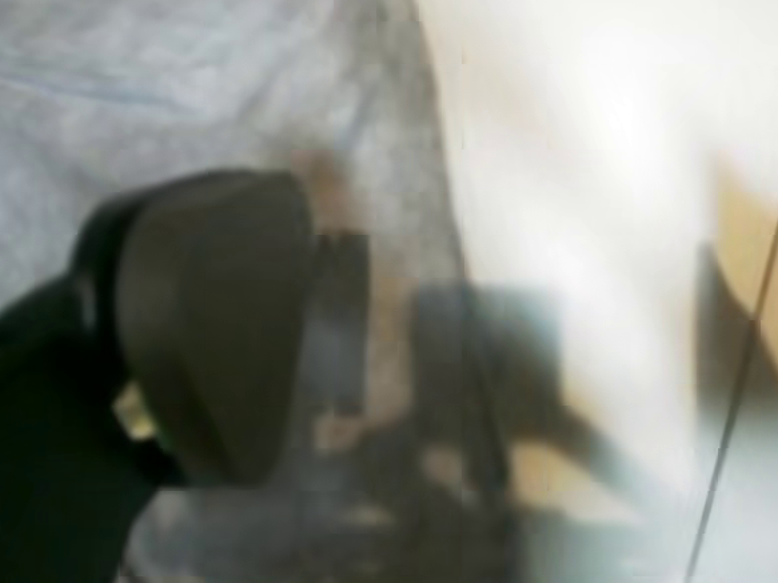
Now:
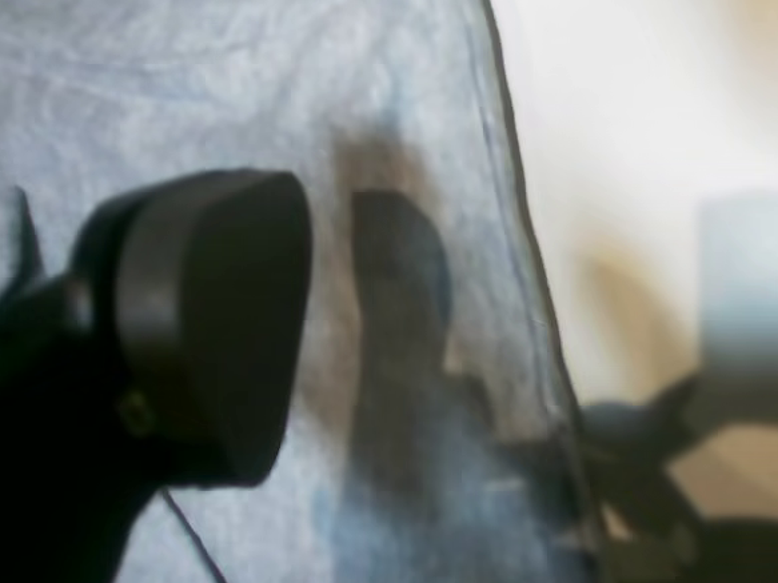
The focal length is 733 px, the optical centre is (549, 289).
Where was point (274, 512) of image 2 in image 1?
hidden
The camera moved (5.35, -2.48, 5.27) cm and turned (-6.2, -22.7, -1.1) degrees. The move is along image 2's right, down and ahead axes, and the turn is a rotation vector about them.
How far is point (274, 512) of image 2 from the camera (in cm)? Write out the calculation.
Same point in image 1: hidden, so can't triangulate
Estimated depth ≈ 16.1 cm
